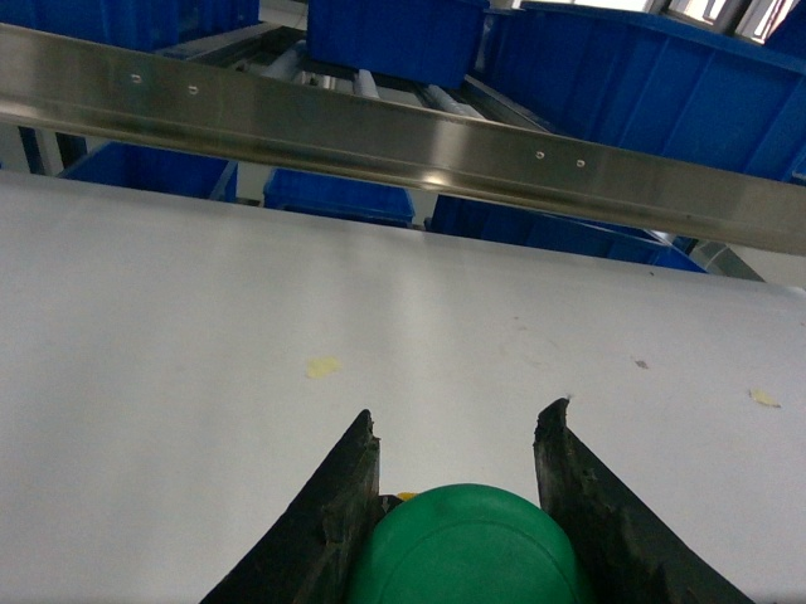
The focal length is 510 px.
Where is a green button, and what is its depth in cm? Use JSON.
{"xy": [467, 549], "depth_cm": 7.1}
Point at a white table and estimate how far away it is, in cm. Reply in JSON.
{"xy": [252, 313], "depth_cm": 50.3}
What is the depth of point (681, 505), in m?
0.443
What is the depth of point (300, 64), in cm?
94.0
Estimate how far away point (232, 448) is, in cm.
38.3
